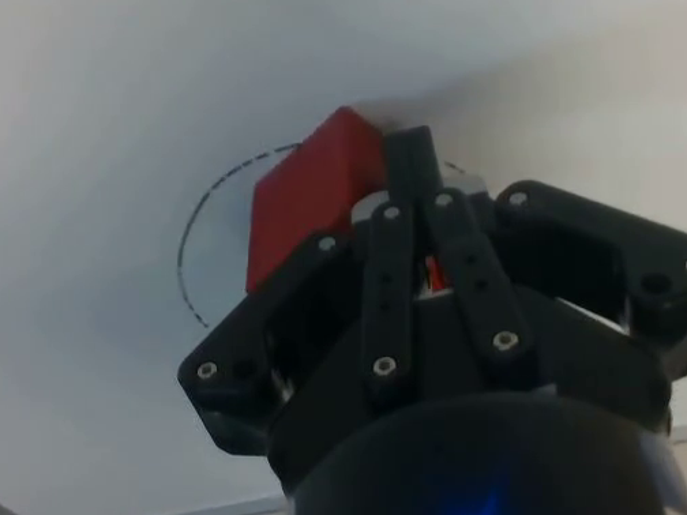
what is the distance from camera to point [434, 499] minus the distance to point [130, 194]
-7.5 inches
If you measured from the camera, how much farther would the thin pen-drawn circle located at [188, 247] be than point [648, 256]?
6.2 inches
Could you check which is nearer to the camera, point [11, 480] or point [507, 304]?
Point [507, 304]
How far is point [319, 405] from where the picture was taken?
5.6 inches
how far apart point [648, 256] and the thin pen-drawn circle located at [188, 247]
7.8 inches
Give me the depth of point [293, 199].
10.7 inches
